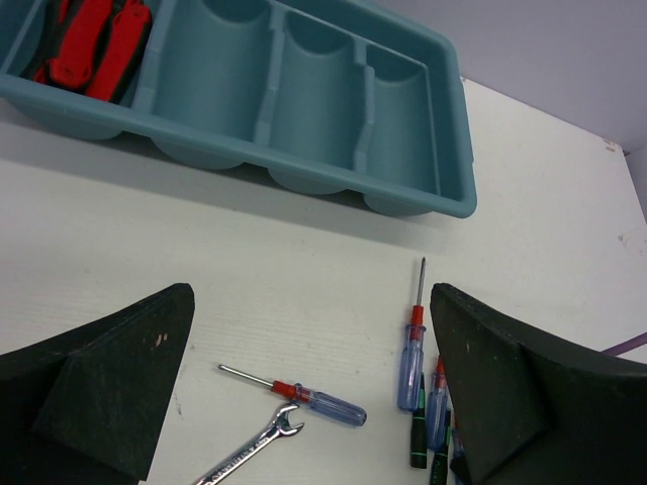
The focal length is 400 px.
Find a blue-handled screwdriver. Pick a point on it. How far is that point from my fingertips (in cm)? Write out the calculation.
Where the fingertips would meet: pixel (310, 291), depth ≈ 14.9 cm
Blue-handled screwdriver: pixel (342, 411), depth ≈ 39.0 cm
Forward = object depth - fingertip depth = 39.0 - 14.9 = 24.1 cm
Right of the fingertips ≈ 2.2 cm
Down from the fingertips ≈ 14.6 cm
Total distance = sqrt(forward^2 + right^2 + down^2) = sqrt(24.1^2 + 2.2^2 + 14.6^2) = 28.3 cm
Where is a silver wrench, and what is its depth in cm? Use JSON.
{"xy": [279, 428], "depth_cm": 36.9}
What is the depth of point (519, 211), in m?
0.633
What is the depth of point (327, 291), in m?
0.444
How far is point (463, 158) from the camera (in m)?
0.487
